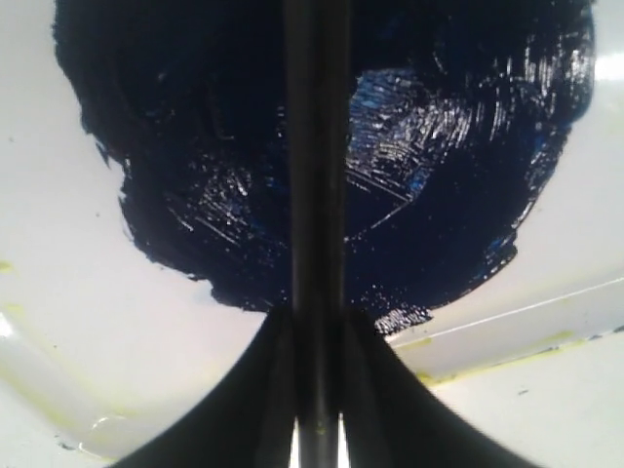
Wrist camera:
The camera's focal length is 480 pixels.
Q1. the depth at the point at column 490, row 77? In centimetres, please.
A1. I'd say 12.3 centimetres.

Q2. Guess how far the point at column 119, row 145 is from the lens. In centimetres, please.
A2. 12.5 centimetres, roughly.

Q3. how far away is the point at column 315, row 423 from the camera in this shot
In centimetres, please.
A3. Its depth is about 10.6 centimetres.

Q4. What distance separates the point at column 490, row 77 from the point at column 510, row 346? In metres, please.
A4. It comes to 0.105 metres.

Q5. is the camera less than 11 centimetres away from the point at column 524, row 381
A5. no

